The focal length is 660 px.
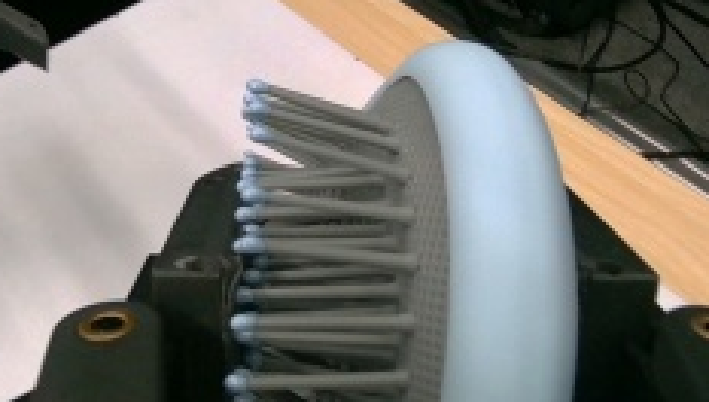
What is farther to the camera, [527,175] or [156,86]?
[156,86]

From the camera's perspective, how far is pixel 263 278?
78mm

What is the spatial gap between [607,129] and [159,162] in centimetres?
116.6

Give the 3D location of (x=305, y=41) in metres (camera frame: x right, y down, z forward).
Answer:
(-0.043, -0.140, 0.570)

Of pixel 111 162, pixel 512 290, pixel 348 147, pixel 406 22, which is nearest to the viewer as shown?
pixel 512 290

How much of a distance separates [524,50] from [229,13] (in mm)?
1144

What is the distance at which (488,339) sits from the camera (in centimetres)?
6.5

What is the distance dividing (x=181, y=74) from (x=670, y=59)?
1.337m

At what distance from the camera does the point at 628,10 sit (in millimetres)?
1654

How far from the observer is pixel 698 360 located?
6.6cm

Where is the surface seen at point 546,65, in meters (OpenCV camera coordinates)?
(0.443, -0.318, 1.560)

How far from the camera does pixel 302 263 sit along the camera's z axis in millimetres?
78

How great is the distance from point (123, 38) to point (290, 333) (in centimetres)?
56.5

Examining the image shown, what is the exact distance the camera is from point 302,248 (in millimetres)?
76

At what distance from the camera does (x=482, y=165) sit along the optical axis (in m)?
0.071

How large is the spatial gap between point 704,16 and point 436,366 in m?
1.817

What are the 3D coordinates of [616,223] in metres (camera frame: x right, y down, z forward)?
(0.182, 0.015, 0.478)

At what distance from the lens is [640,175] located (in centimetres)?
50.3

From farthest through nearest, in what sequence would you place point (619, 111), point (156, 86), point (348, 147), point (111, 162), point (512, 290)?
point (619, 111), point (156, 86), point (111, 162), point (348, 147), point (512, 290)

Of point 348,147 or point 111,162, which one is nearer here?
point 348,147

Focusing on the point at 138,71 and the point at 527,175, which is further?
the point at 138,71

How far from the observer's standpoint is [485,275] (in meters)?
0.066

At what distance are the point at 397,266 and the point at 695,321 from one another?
3.1 cm
